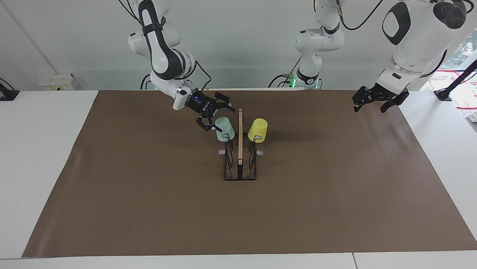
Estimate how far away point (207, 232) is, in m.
0.823
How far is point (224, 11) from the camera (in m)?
1.512
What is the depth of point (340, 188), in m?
0.924
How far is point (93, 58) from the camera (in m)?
1.756
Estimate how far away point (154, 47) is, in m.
0.733
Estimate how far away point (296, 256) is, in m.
0.784
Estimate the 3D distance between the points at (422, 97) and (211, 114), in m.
1.178
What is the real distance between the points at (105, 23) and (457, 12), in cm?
179.7
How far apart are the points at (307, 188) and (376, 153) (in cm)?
38.0
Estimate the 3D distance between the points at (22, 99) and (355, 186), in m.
1.653
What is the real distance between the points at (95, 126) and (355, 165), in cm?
120.0
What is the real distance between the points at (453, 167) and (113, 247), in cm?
141.2
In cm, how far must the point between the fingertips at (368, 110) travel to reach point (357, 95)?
10.1
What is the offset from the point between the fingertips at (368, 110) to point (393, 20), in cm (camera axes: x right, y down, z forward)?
-5.3, -20.1, -20.5
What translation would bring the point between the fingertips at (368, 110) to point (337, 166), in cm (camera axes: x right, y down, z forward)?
-1.3, 21.7, 21.0
